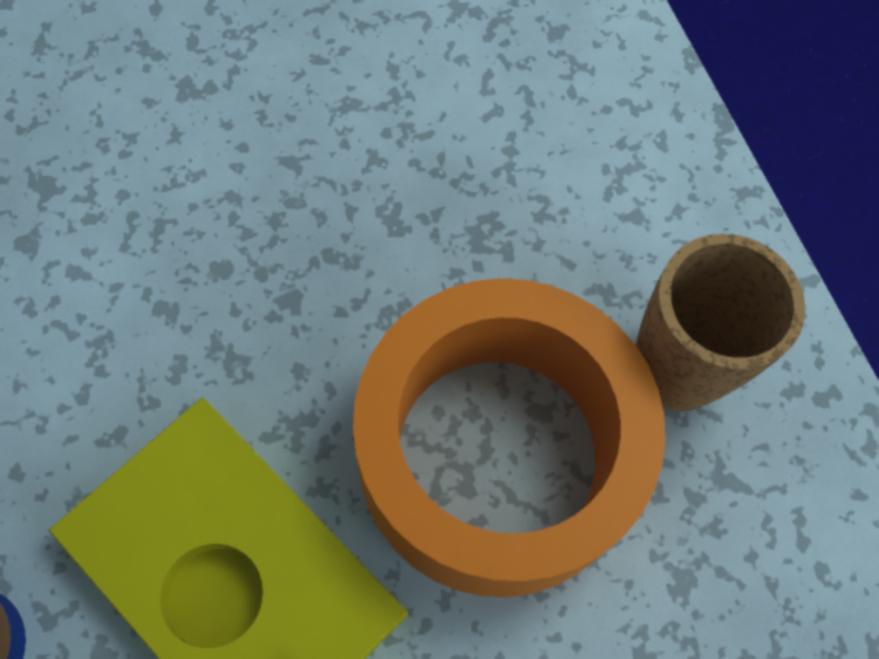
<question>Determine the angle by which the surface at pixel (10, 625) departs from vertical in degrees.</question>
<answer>1</answer>
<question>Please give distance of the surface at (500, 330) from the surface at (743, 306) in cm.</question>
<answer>9</answer>
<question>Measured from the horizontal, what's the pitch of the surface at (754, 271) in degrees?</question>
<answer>88</answer>
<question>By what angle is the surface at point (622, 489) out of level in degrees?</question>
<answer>0</answer>
